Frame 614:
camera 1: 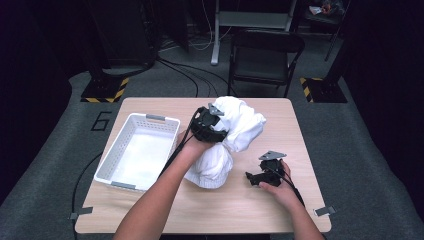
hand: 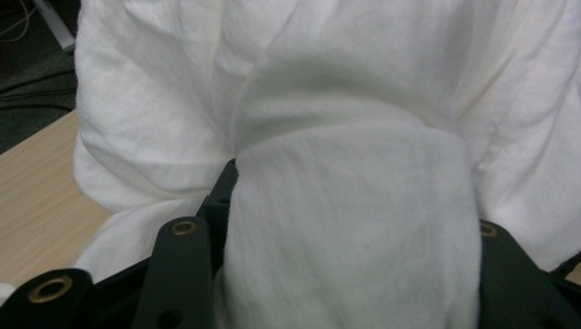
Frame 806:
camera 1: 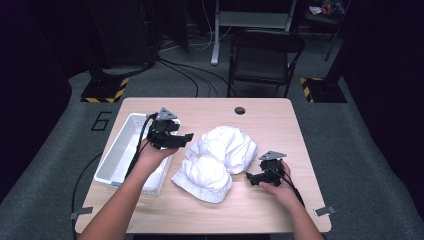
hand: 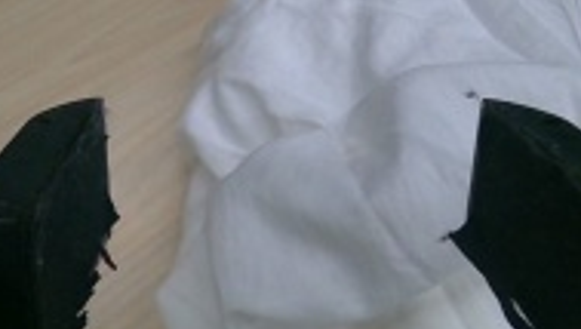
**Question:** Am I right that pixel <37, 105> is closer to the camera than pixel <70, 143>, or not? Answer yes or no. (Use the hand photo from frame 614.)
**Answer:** no

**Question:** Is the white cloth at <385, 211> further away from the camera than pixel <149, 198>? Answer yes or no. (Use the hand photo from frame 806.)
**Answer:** no

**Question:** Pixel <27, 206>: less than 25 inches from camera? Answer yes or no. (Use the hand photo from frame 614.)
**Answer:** yes

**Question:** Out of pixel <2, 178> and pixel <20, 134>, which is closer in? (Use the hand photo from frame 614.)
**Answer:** It's pixel <2, 178>.

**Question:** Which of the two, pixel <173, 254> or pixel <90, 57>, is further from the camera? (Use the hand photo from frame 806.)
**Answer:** Pixel <90, 57> sits farther back.

